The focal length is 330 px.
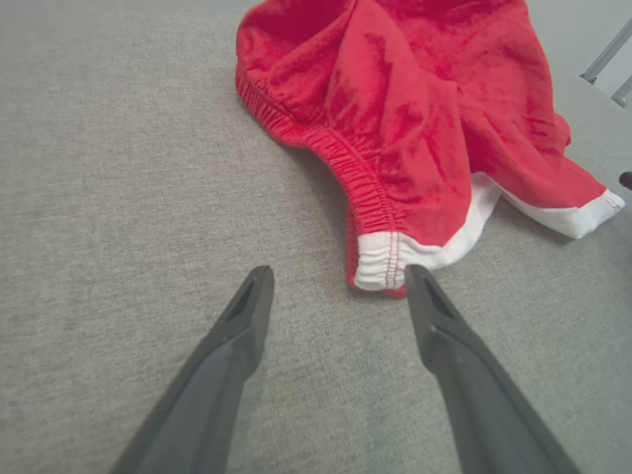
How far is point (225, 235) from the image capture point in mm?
150

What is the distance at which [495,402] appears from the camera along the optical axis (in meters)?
0.056

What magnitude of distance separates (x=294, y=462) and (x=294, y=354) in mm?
37

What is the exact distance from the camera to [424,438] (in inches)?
5.01

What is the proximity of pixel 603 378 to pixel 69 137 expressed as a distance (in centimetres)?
30.1

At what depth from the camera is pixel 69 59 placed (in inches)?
7.78

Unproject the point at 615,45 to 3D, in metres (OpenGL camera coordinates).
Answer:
(0.909, 0.589, -0.909)

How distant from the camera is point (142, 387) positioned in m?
0.112

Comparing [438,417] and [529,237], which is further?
[529,237]

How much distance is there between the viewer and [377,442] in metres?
0.122

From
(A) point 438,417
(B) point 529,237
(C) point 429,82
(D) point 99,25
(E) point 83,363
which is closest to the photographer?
(E) point 83,363

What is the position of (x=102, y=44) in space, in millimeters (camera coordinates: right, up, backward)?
(-132, 119, -216)

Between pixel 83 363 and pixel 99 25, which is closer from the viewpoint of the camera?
pixel 83 363

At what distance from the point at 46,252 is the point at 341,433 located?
5.06 inches

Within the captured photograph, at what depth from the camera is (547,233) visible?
21.3 cm

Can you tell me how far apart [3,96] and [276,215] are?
145 mm

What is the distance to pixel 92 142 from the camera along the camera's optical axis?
16.2 centimetres

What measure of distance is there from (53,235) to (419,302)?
0.136 metres

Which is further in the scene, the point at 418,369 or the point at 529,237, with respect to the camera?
the point at 529,237

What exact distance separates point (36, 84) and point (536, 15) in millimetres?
1025

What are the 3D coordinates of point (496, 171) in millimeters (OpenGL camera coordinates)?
(101, 37, -178)

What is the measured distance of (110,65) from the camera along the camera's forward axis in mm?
202

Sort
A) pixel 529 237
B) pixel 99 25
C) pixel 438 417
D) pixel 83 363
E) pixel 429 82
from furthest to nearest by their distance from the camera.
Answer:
pixel 99 25 > pixel 529 237 > pixel 429 82 > pixel 438 417 > pixel 83 363
